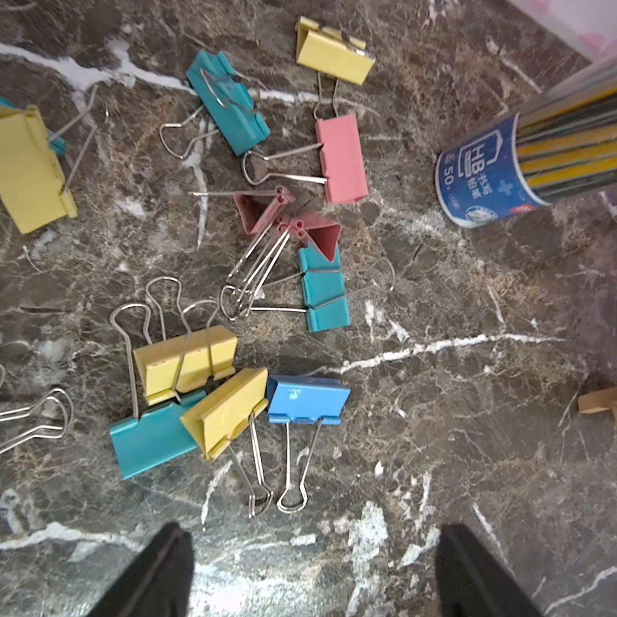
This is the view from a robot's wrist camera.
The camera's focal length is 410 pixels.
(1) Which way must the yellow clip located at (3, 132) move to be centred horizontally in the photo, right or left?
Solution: Right.
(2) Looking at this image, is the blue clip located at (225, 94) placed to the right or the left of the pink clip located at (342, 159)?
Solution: Left.
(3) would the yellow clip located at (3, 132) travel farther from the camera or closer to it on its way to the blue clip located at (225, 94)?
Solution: Farther.
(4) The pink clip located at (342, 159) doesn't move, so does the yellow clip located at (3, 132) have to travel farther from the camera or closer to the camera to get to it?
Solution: Farther.
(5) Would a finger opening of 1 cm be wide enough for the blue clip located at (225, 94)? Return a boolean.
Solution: False
